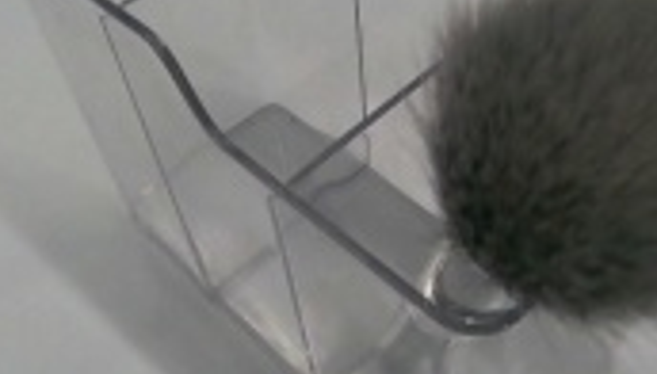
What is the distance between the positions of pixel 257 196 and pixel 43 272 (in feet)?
0.386

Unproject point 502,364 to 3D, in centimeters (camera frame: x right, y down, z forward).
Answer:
(2.6, 2.7, 12.6)

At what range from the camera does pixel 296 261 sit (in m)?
0.143

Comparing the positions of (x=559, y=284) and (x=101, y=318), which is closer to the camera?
(x=559, y=284)

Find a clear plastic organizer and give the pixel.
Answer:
(231,127)

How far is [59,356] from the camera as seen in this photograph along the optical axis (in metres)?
0.212

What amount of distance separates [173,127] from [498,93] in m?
0.096

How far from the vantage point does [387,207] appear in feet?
0.556

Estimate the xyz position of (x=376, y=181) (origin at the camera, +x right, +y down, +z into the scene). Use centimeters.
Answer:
(0.9, -0.1, 16.7)

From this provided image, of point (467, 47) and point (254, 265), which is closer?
point (467, 47)

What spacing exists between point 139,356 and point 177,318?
0.014 m

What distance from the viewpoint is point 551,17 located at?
6.2 cm

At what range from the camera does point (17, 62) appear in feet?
0.935

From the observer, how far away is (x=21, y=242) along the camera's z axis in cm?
23.6

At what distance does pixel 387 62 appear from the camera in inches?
7.78

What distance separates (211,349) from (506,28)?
0.163 meters

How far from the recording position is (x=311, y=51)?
20.8cm

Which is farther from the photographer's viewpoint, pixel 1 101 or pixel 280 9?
pixel 1 101
